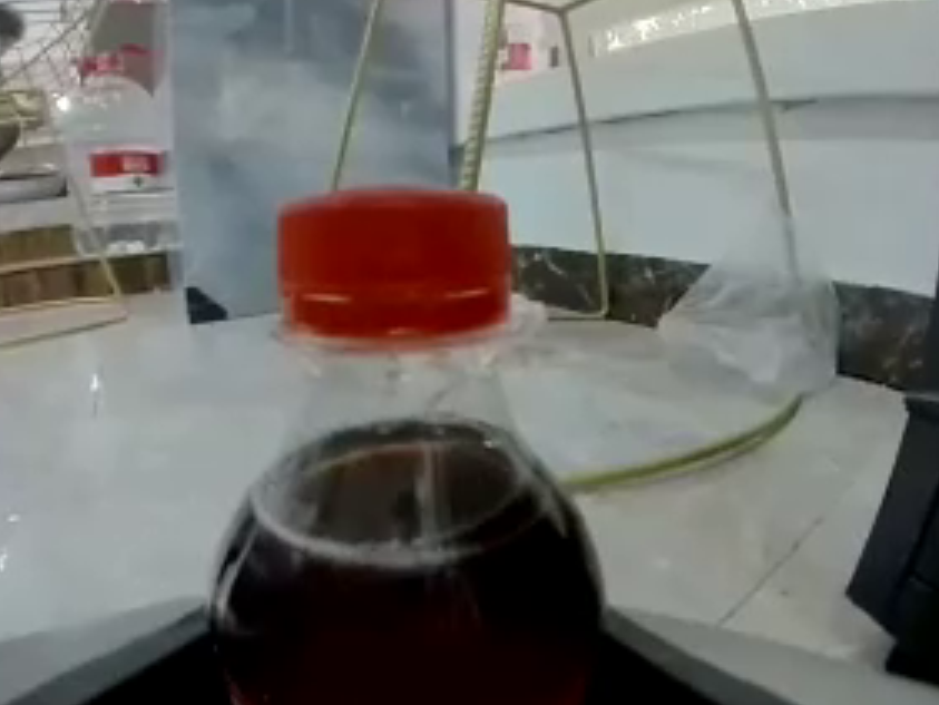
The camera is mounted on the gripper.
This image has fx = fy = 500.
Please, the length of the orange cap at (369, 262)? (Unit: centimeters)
2.6 cm

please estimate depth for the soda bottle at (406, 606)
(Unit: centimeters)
5.2 cm

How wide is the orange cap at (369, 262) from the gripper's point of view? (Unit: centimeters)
1.6 cm

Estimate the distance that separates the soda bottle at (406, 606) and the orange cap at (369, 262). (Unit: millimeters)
37 mm

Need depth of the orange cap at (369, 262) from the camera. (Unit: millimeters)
52 mm

